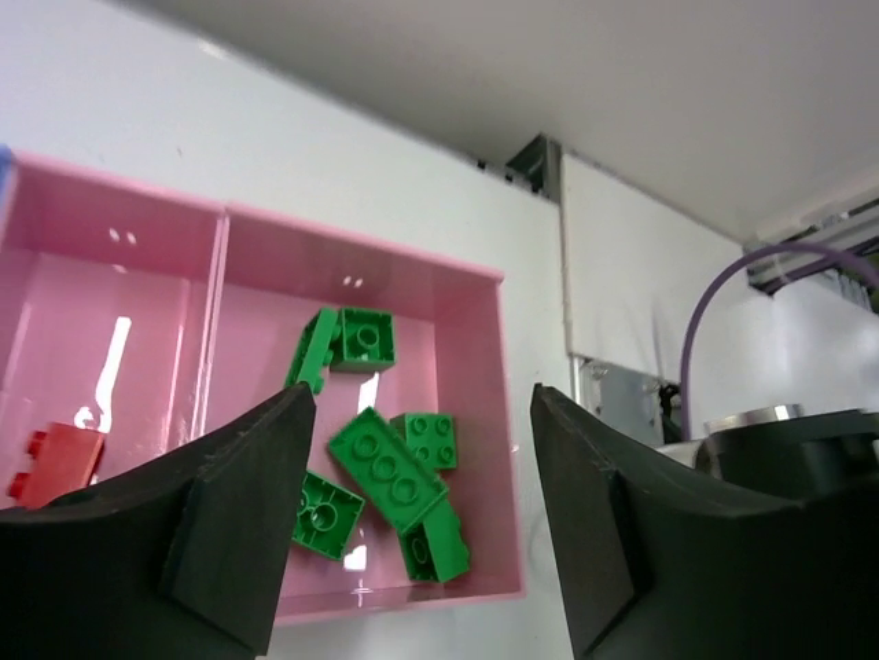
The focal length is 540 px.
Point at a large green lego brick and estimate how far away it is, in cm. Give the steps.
Pixel: (371, 450)
Endpoints: (345, 426), (427, 513)
Apparent size = sqrt((427 - 345)^2 + (513 - 426)^2) = 120 px
True size: about 6.2 cm
Depth = focal length * true size / apparent size = 540 * 6.2 / 120 = 27.9 cm
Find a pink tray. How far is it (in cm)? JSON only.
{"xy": [157, 308], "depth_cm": 27.0}
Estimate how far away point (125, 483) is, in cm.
8.1
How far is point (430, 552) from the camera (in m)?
0.271
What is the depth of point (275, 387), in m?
0.289
